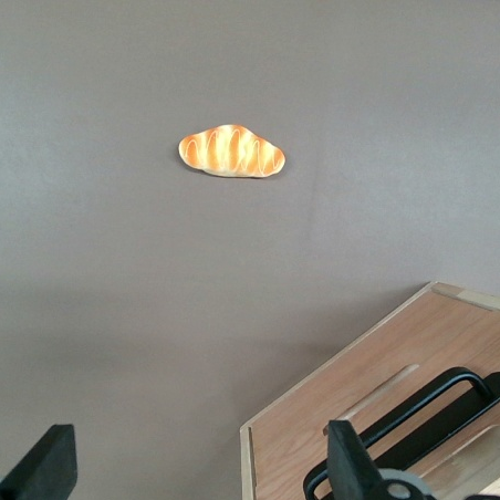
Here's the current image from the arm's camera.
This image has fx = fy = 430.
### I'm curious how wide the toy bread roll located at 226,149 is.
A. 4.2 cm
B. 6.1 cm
B

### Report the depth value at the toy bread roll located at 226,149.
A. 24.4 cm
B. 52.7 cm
B

